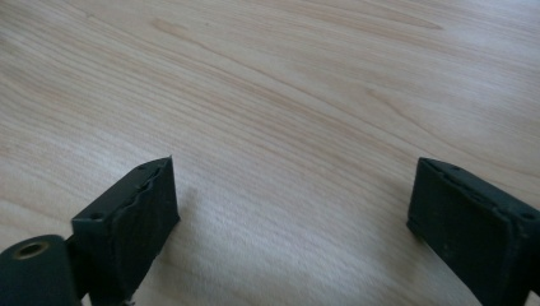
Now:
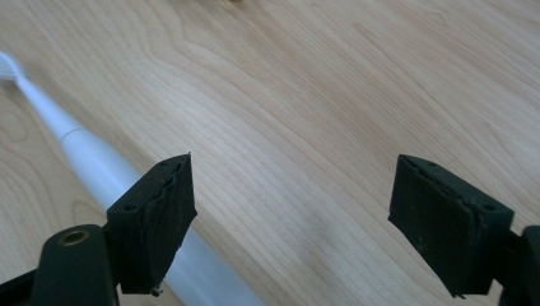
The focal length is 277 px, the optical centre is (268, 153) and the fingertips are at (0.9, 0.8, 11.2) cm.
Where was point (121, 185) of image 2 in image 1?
out of view
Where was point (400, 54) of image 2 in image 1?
[223, 39]
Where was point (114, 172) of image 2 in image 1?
out of view
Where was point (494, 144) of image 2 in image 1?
[390, 116]
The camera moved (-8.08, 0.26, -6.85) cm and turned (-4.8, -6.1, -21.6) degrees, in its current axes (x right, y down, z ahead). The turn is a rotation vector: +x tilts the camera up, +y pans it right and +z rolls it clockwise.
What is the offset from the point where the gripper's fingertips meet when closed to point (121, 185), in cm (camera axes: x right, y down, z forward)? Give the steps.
Same point in image 1: out of view, so can't triangulate
Depth by eye ≈ 14.0 cm
Right of the camera = (x − centre x) × depth / focal length = (121 − 268) × 14.0 / 277 = -7.4 cm
Down from the camera = (y − centre y) × depth / focal length = (185 − 153) × 14.0 / 277 = 1.6 cm
From the fingertips = (right, down, depth) − fingertips = (-7.4, 1.6, 14.0) − (0.9, 0.8, 11.2) = (-8.3, 0.8, 2.8) cm
Is that point where the fingertips would close? no
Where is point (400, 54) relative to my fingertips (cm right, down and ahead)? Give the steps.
Same point in image 1: (223, 39)
Lens distortion: small
Corrected for the turn = (223, 39) rotated by (4.8, 6.1, 21.6) degrees = (302, 8)
Parallax in x = 302 − 400 = -98 px
Pixels from centre = 302 − 268 = 34 px
Depth = (focal length × move right − pixels from centre × move ahead) / parallax = (277 × (-8.08) − 34 × (-6.85)) / (-98) = (-2238.16 − (-232.9)) / (-98) = -2005.26 / (-98) = 20.5 cm
Right of the camera = (x − centre x) × depth / focal length = (400 − 268) × 20.5 / 277 = 9.8 cm
Down from the camera = (y − centre y) × depth / focal length = (54 − 153) × 20.5 / 277 = -7.3 cm
From the fingertips = (right, down, depth) − fingertips = (9.8, -7.3, 20.5) − (0.9, 0.8, 11.2) = (8.9, -8.1, 9.3) cm
Is that point where the fingertips would close? no
